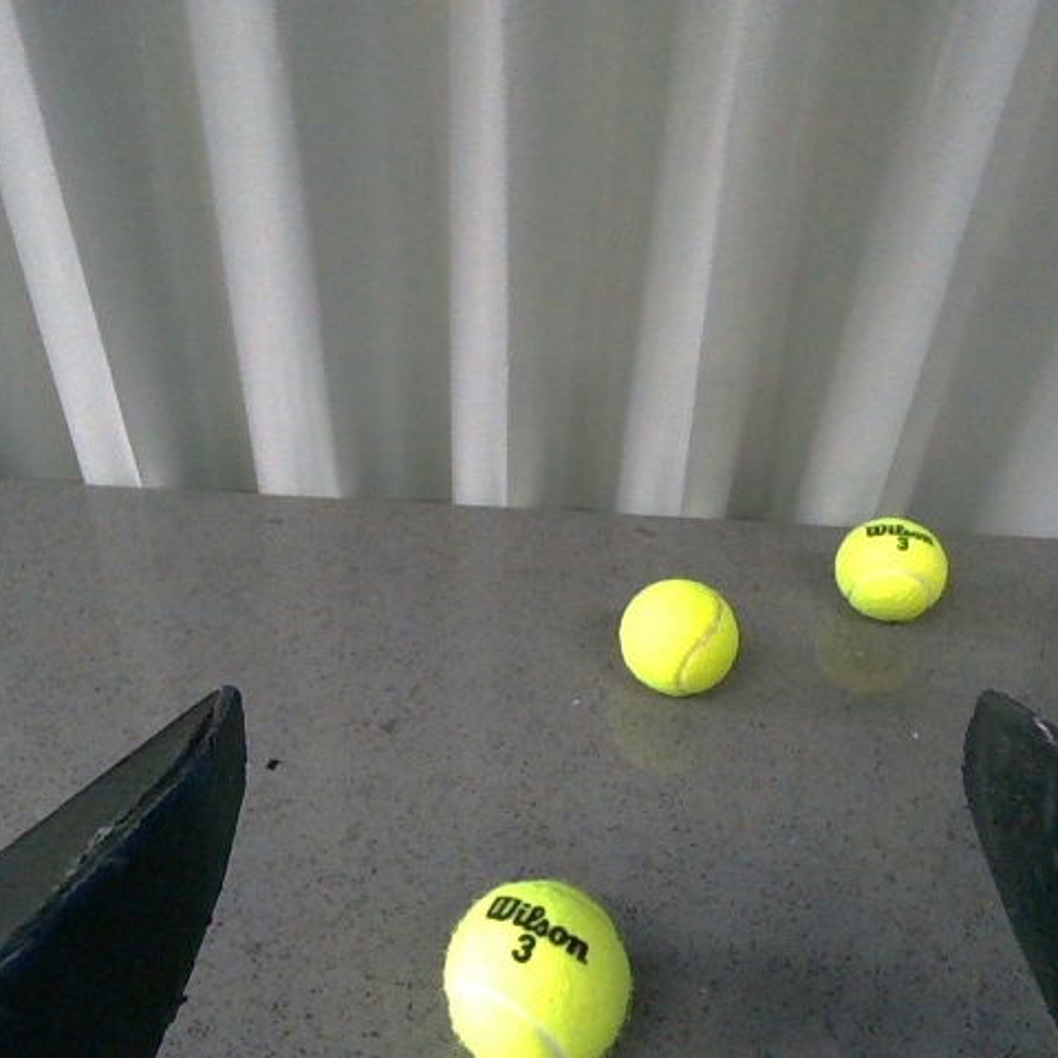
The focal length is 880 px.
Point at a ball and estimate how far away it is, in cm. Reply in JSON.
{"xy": [534, 964], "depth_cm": 30.0}
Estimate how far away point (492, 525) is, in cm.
67.2
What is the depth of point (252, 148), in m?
0.557
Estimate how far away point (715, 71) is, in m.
0.517
